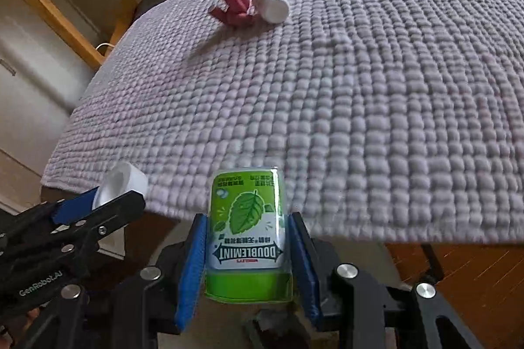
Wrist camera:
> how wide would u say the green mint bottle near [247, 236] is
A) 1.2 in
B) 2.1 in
A) 1.2 in
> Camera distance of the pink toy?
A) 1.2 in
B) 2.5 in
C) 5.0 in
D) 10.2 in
D) 10.2 in
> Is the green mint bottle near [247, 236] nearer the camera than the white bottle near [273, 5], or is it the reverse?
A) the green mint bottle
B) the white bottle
A) the green mint bottle
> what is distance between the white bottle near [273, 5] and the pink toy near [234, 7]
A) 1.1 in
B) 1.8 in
B) 1.8 in
